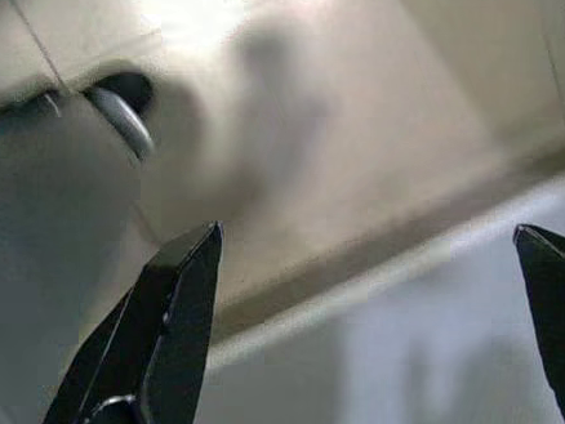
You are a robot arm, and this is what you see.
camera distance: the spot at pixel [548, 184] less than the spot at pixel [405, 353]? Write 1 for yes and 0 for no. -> 0
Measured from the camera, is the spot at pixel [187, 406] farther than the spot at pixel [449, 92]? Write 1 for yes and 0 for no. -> 0
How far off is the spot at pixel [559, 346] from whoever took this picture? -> 9.3 cm.
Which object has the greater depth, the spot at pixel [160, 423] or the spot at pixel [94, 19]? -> The spot at pixel [94, 19].
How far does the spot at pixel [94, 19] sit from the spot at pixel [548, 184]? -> 58.2 cm.
